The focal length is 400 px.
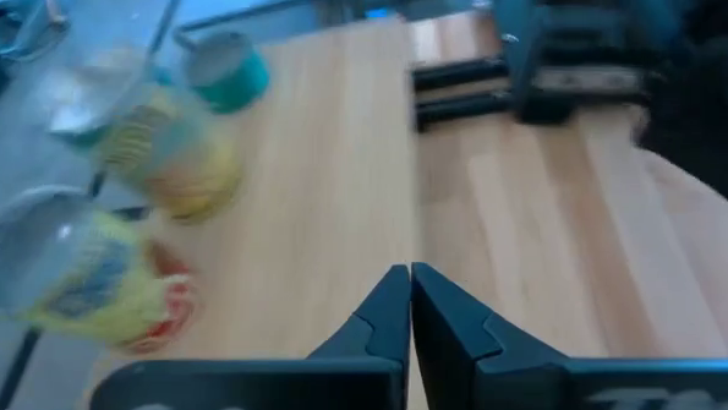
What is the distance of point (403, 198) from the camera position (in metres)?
0.23

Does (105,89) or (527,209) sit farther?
(527,209)

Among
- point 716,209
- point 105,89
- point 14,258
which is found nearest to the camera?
point 14,258

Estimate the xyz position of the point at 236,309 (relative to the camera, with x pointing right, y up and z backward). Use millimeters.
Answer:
(-72, -59, -226)

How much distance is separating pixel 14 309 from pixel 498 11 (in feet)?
1.70

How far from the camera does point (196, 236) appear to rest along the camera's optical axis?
26.0 cm

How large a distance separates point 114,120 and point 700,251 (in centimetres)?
41.8

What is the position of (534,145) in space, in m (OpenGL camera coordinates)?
(0.172, 0.061, -0.399)

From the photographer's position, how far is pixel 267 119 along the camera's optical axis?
30.0 centimetres

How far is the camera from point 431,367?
8.1 centimetres

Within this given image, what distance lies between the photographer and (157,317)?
210mm

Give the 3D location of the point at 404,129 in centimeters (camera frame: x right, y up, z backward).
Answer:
(2.7, 5.0, -26.2)

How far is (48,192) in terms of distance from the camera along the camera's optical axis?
19.4 cm

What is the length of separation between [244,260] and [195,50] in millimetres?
178

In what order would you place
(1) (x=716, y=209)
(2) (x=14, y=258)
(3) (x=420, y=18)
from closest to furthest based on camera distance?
(2) (x=14, y=258)
(1) (x=716, y=209)
(3) (x=420, y=18)

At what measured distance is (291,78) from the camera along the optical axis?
0.32m

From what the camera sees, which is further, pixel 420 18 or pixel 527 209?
pixel 420 18

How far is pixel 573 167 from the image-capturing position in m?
0.38

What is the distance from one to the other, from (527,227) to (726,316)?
0.499 feet

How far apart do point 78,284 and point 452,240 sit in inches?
11.27

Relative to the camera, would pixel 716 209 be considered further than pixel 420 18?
No

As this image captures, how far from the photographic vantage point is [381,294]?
0.08m

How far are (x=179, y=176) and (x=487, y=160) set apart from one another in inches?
11.48
